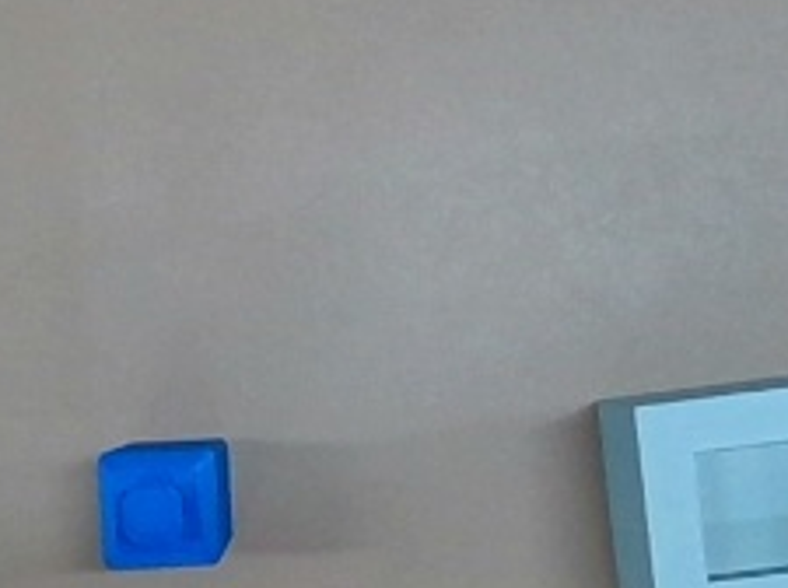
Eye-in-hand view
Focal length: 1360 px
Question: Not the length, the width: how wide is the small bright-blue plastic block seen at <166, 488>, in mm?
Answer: 49

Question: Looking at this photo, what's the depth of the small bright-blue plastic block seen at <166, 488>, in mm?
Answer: 521

